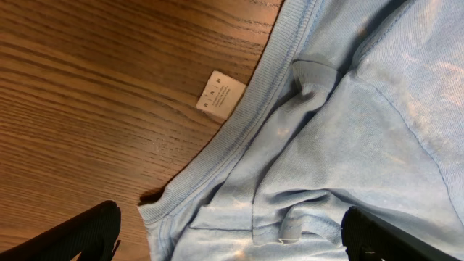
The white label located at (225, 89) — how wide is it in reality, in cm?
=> 2.2
